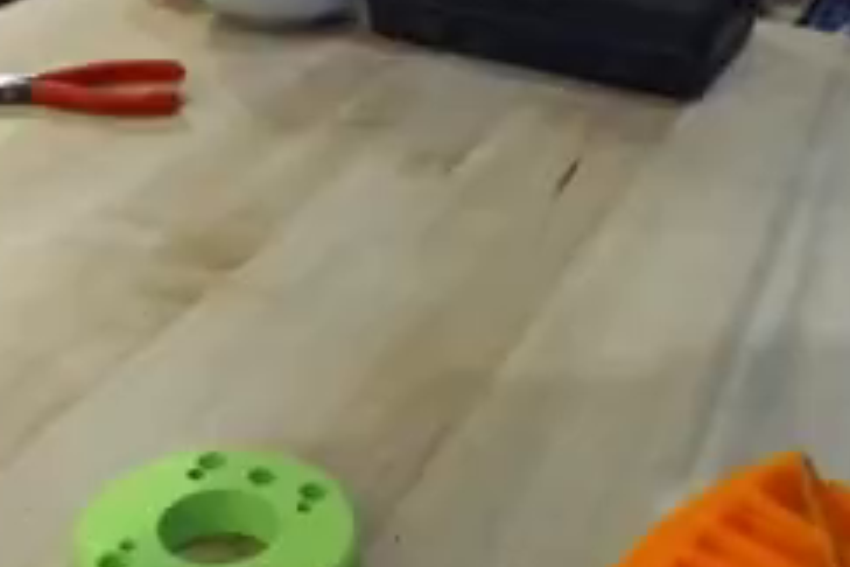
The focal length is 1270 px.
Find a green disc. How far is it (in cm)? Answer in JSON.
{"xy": [215, 547], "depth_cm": 41.8}
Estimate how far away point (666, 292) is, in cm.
59.0
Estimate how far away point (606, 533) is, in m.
0.445
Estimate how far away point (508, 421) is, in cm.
49.7
